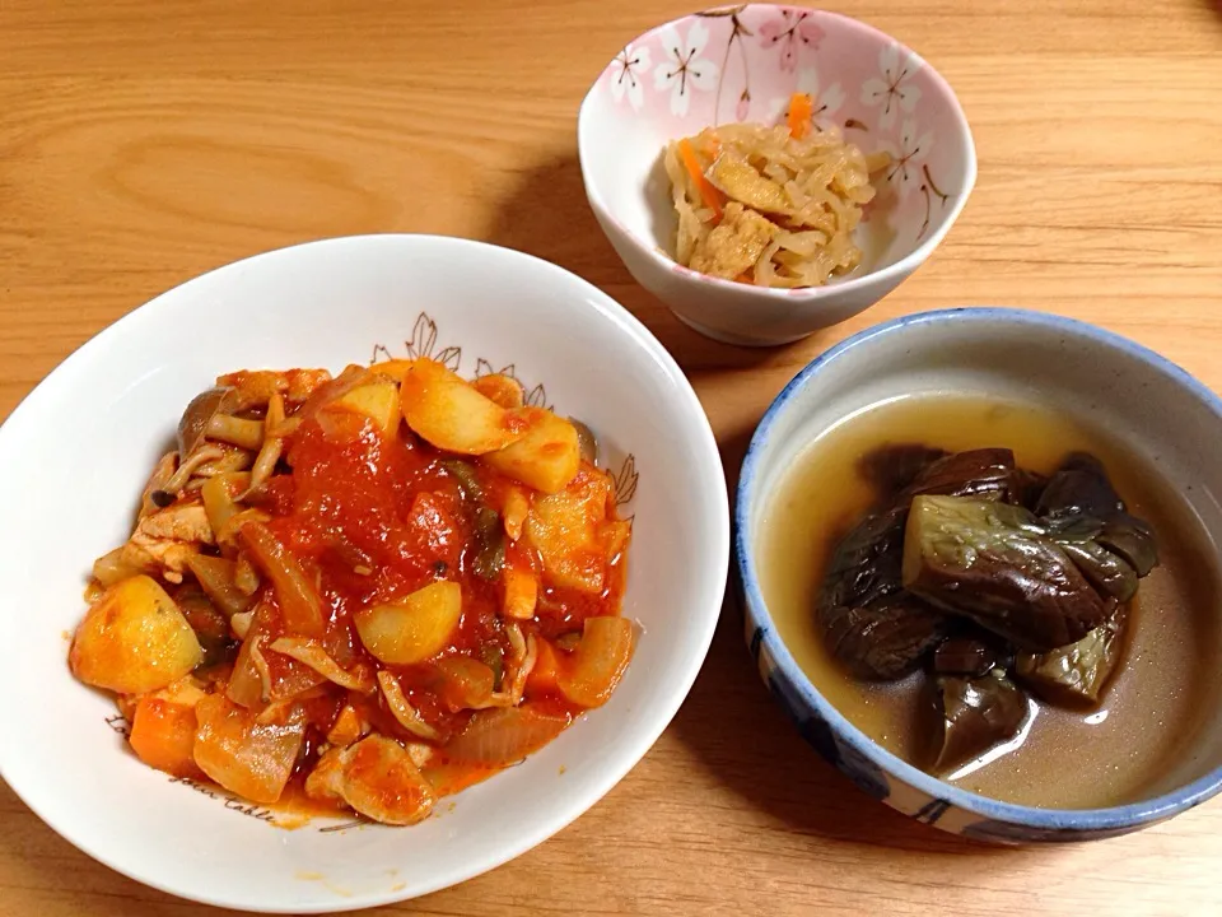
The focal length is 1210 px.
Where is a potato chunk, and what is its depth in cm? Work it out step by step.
Position in the image: (134, 639)
Opposite edges: (69, 655), (190, 627)
Size in pixels = sqrt((190 - 69)**2 + (655 - 627)**2) = 124 px
Actual size ~ 3.2 cm
Depth = focal length * actual size / size in pixels = 1210 * 3.2 / 124 = 31.2 cm
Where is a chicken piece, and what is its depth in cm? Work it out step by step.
Position in the image: (373, 781)
Opposite edges: (316, 766), (434, 797)
Size in pixels = sqrt((434 - 316)**2 + (797 - 766)**2) = 122 px
Actual size ~ 3.1 cm
Depth = focal length * actual size / size in pixels = 1210 * 3.1 / 122 = 30.7 cm
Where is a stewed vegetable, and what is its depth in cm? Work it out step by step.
Position in the image: (360, 589)
Opposite edges: (70, 653), (628, 527)
Size in pixels = sqrt((628 - 70)**2 + (653 - 527)**2) = 572 px
Actual size ~ 15.4 cm
Depth = focal length * actual size / size in pixels = 1210 * 15.4 / 572 = 32.6 cm
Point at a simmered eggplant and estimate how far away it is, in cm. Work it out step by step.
Position in the image: (985, 586)
Opposite edges: (820, 599), (1148, 571)
Size in pixels = sqrt((1148 - 820)**2 + (599 - 571)**2) = 329 px
Actual size ~ 9.2 cm
Depth = focal length * actual size / size in pixels = 1210 * 9.2 / 329 = 33.8 cm
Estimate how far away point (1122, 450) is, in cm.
38.3
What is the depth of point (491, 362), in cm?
38.2
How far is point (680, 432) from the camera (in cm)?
33.7
